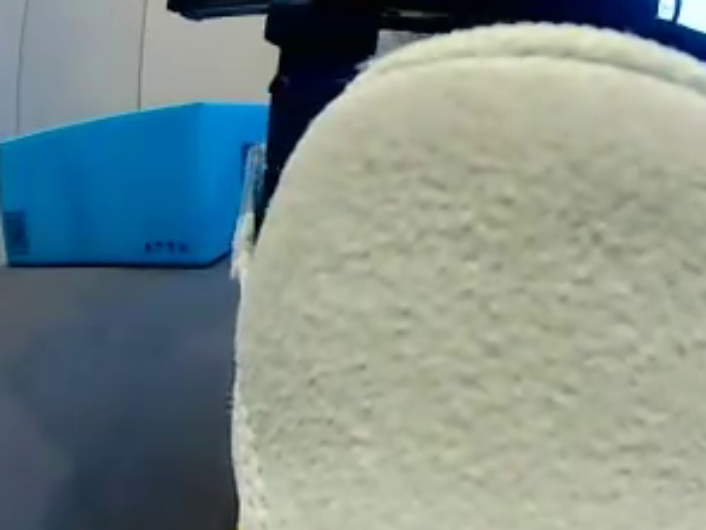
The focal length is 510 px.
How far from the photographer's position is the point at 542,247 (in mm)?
41

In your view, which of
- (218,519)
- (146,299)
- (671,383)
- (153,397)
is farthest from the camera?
(146,299)

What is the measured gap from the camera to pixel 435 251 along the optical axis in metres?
0.044

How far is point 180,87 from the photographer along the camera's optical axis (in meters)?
2.425

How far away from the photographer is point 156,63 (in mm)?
2319

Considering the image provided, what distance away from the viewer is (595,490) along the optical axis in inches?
1.48

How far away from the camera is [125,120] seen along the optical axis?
41.1 cm

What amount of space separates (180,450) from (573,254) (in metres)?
0.186

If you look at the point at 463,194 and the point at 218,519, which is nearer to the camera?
the point at 463,194

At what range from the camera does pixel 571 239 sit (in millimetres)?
40

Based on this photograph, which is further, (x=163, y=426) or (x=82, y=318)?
(x=82, y=318)

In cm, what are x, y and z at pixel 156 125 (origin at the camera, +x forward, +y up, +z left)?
(40.7, 12.2, 17.6)

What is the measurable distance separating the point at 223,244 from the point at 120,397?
9.79 inches

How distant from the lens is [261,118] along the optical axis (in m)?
0.516

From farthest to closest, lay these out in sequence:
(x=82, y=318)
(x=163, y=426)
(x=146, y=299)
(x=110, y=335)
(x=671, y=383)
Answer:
(x=146, y=299) > (x=82, y=318) > (x=110, y=335) > (x=163, y=426) > (x=671, y=383)

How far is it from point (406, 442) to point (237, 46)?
2836mm

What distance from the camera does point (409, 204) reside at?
46 millimetres

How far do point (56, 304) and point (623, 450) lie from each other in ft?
1.387

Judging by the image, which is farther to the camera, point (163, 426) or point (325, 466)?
point (163, 426)

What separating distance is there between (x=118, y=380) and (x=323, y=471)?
0.770ft

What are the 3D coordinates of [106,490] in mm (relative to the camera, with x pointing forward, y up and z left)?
(161, -77, 98)

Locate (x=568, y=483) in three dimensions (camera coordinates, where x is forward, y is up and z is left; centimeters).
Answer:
(3.8, -1.9, -1.8)

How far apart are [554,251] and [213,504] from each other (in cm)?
15.5
